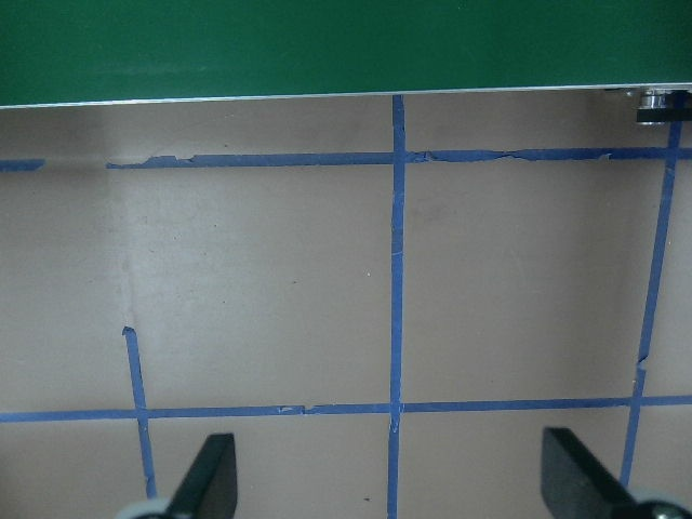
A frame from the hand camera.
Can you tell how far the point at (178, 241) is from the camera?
44.4 centimetres
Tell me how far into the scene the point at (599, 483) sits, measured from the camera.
11.3 centimetres
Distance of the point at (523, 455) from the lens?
50.5 centimetres
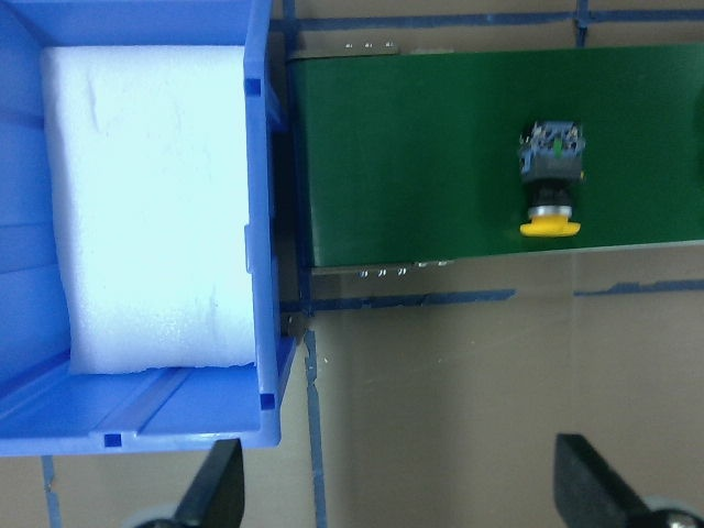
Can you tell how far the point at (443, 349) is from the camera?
45.8 centimetres
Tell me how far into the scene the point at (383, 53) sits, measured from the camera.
35.7 centimetres
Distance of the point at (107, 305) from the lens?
40.5 centimetres
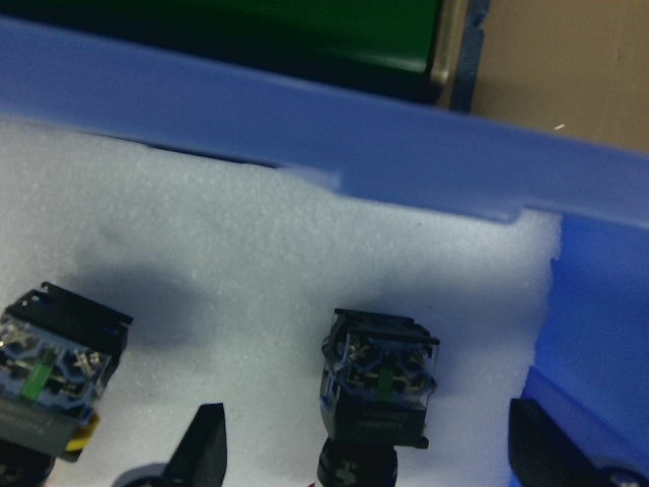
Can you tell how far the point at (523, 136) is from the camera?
7.1 centimetres
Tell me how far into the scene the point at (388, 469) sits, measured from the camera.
17.0 centimetres
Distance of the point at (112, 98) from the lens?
6.1 centimetres
